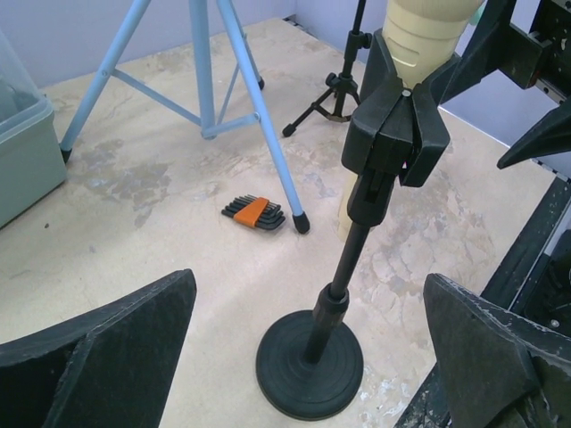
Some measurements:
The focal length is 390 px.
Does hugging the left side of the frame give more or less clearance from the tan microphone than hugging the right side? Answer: more
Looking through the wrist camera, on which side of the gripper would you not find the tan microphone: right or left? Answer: left
